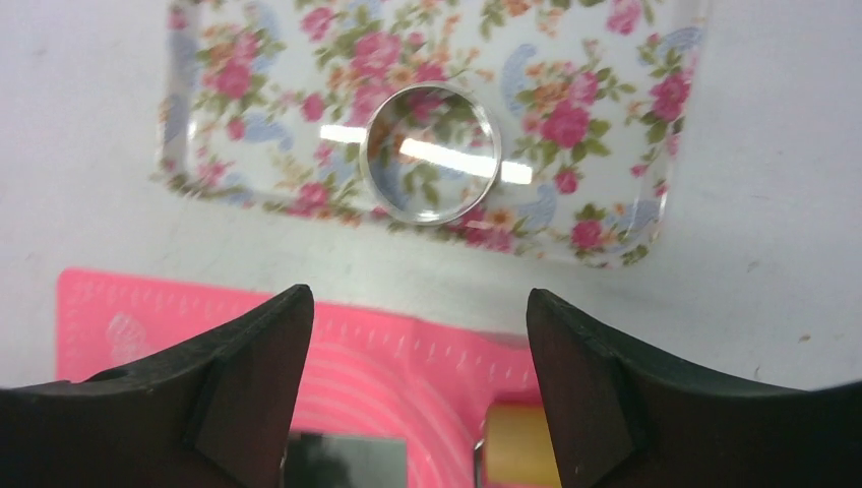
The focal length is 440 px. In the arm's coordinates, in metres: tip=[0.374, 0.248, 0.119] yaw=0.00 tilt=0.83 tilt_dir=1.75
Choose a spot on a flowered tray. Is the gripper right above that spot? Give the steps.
Flowered tray: at (575, 66)
Going straight down, the gripper lands at: (458, 263)
Error right in the picture ≈ 0.063 m
Error up in the picture ≈ 0.108 m
Picture right, in the arm's axes = (cos(yaw), sin(yaw)) = (cos(0.00), sin(0.00)) = (1.000, 0.000)
Picture up, in the arm's axes = (-sin(yaw), cos(yaw)) = (0.000, 1.000)
Move = error right · picture right + error up · picture up = 0.063 · (1.000, 0.000) + 0.108 · (0.000, 1.000) = (0.063, 0.108) m
Target = tip + move = (0.374, 0.248) + (0.063, 0.108) = (0.437, 0.356) m
Distance to move = √(0.063² + 0.108²) = 0.125 m
Lined up (within 0.02 m)? 0.125 ≥ 0.02, so no
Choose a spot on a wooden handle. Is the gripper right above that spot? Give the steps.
Wooden handle: at (518, 449)
Going straight down, the gripper lands at: (458, 263)
Error right in the picture ≈ 0.036 m
Error up in the picture ≈ -0.089 m
Picture right, in the arm's axes = (cos(yaw), sin(yaw)) = (cos(0.00), sin(0.00)) = (1.000, 0.000)
Picture up, in the arm's axes = (-sin(yaw), cos(yaw)) = (0.000, 1.000)
Move = error right · picture right + error up · picture up = 0.036 · (1.000, 0.000) + (-0.089) · (0.000, 1.000) = (0.036, -0.089) m
Target = tip + move = (0.374, 0.248) + (0.036, -0.089) = (0.410, 0.159) m
Distance to move = √(0.036² + (-0.089)²) = 0.096 m
Lined up (within 0.02 m)? 0.096 ≥ 0.02, so no
